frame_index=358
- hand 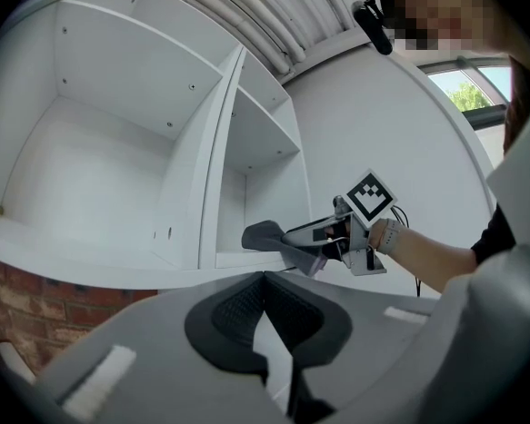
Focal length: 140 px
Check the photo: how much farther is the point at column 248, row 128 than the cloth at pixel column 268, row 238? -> 5.5 cm, approximately.
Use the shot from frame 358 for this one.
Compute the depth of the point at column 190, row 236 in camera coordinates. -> 11.6 cm, roughly.
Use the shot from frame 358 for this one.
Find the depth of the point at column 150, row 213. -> 26.6 cm from the camera.
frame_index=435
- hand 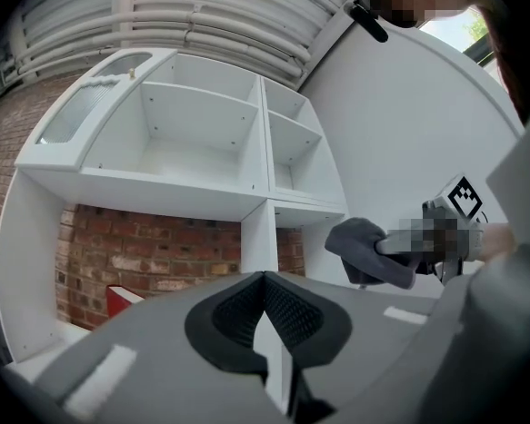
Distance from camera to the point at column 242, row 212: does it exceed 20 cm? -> Yes
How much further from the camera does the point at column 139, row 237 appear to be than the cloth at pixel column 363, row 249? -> Estimated 20.2 cm.
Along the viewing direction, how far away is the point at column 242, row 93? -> Roughly 55.5 cm.
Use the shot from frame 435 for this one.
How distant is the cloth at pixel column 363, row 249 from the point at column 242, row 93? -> Straight line: 80.6 cm.
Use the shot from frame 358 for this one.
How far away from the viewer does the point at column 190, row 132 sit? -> 19.8 cm or so.
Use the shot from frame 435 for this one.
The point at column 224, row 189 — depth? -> 25.8 cm.
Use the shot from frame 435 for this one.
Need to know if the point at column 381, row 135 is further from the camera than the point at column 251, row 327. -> Yes
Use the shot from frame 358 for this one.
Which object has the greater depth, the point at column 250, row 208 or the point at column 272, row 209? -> The point at column 250, row 208 is the more distant one.
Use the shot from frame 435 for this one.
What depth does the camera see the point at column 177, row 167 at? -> Roughly 45.7 cm.
